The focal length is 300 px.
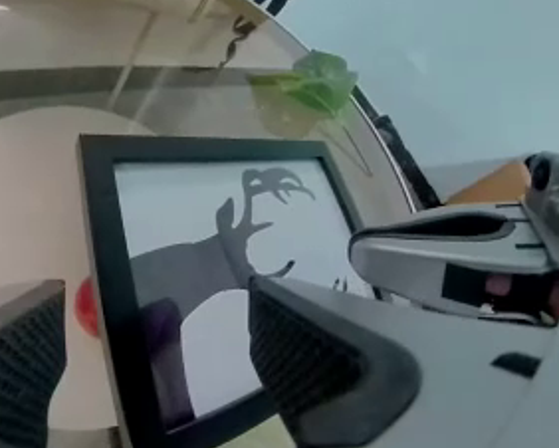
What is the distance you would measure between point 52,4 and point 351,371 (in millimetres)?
298

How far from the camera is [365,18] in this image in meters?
1.090

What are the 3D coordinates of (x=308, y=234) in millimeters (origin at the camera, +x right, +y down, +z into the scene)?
(20, 8, 222)

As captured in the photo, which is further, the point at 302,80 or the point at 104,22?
the point at 302,80

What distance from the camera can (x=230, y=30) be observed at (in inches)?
12.98

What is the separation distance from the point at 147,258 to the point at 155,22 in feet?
0.793

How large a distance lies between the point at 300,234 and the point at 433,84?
1.650 meters

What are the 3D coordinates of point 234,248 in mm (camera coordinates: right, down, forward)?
(-24, 14, 174)

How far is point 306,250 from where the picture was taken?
8.49 inches

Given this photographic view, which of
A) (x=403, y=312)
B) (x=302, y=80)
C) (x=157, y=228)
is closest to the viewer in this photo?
(x=403, y=312)

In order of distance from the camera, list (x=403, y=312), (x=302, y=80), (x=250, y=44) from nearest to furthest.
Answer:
(x=403, y=312) → (x=302, y=80) → (x=250, y=44)

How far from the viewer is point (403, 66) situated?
151.3 centimetres

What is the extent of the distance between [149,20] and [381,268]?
28.1 centimetres

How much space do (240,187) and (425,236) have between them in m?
0.109

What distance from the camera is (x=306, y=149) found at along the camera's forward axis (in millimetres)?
250

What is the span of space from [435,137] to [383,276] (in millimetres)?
1688

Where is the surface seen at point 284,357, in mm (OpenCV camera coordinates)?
(3, 37, 89)

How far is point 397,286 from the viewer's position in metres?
0.181

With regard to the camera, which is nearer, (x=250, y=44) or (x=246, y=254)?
(x=246, y=254)

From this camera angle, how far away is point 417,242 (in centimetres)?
17.4

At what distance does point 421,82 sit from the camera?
4.966 ft

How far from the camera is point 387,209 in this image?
0.371 metres

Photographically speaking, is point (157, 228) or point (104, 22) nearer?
point (157, 228)
